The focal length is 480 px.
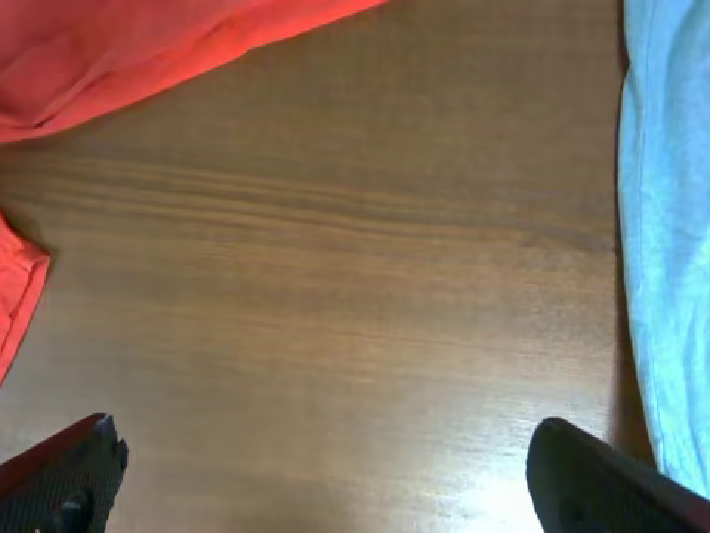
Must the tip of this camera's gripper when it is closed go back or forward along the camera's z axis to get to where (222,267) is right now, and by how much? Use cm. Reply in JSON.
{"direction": "forward", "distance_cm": 24.3}

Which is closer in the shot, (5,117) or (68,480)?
(68,480)

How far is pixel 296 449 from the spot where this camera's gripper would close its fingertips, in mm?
266

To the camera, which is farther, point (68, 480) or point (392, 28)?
point (392, 28)

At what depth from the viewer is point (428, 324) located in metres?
0.339

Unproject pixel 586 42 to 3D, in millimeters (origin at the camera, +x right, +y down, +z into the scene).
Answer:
(159, -154, 338)

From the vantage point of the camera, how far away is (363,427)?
0.340 meters

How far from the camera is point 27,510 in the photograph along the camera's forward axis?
0.063m

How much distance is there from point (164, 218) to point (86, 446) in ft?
0.924

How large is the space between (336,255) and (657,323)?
0.711ft

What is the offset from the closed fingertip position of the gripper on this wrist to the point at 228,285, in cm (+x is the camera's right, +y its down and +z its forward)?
(-8.4, -2.1, 24.3)

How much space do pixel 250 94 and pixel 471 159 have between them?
0.531ft

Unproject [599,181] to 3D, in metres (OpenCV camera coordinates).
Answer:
(0.167, -0.058, 0.339)

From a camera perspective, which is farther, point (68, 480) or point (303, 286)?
point (303, 286)

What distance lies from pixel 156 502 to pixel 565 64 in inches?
16.78

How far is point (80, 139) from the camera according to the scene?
1.104 feet

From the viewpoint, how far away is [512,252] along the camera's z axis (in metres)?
0.339

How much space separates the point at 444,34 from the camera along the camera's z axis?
1.108 feet

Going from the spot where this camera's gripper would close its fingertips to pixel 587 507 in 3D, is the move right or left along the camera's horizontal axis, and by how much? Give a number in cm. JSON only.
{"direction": "right", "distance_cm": 4.4}

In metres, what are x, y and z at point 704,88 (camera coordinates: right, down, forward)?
(0.228, -0.117, 0.326)

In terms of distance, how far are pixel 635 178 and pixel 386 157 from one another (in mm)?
167

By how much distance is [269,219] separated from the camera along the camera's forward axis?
1.108 ft

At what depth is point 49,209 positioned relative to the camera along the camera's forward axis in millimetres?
337

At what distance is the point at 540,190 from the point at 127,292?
301 millimetres

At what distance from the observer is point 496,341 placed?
1.115 feet
